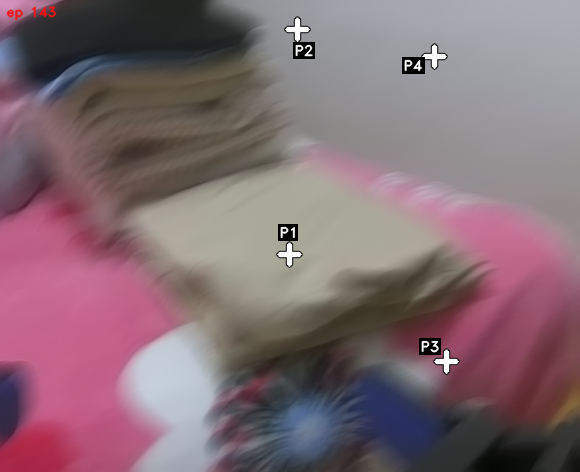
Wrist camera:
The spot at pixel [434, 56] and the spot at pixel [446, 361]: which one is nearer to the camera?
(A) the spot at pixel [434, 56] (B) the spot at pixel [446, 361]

B

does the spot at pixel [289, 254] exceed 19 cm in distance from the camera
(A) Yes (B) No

A

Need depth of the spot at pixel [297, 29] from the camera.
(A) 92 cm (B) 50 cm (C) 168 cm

C

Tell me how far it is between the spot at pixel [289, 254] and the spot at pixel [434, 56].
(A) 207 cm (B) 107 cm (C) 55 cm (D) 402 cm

B

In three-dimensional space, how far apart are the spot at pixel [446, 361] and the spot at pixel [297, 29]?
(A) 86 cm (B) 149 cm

B

